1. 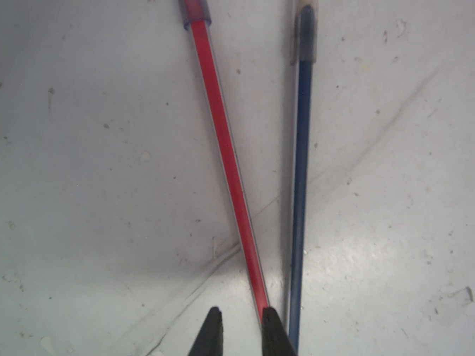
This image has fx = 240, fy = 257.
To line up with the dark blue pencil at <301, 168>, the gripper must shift right.
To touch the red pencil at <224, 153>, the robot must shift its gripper 0.9 cm left, 5.4 cm up and 3.3 cm forward.
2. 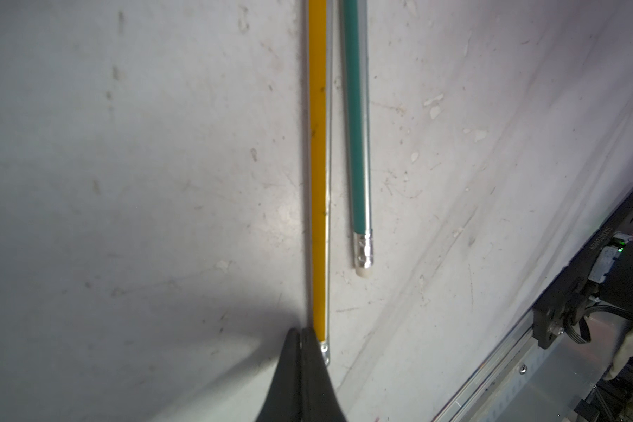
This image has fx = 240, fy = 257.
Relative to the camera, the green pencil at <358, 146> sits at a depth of 8.1 cm.
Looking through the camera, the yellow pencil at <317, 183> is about 7.9 cm away.
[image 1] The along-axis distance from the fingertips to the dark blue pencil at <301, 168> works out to 3.3 cm.
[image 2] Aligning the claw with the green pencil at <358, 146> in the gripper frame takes 1.8 cm right and 6.9 cm up.
